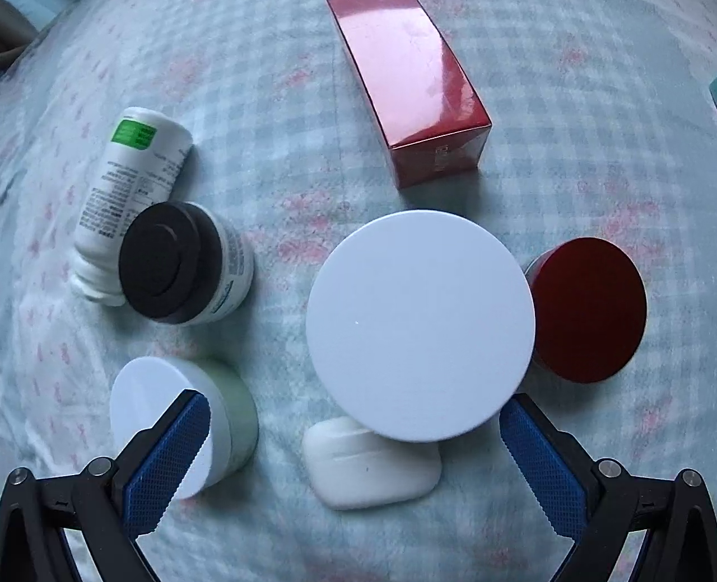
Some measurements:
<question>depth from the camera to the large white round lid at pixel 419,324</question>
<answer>9.2 centimeters.</answer>
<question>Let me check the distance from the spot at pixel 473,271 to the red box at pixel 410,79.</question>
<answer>8.4 centimeters.</answer>
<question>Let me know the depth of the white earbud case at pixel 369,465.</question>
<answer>13.1 centimeters.</answer>
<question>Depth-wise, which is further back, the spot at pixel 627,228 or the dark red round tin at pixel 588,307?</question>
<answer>The spot at pixel 627,228.</answer>
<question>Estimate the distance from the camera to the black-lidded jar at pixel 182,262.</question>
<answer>12.2 centimeters.</answer>
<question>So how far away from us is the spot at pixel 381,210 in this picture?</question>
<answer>15.7 centimeters.</answer>
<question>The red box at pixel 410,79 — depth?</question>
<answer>11.9 centimeters.</answer>
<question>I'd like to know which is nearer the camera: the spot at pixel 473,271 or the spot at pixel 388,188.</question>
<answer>The spot at pixel 473,271.</answer>
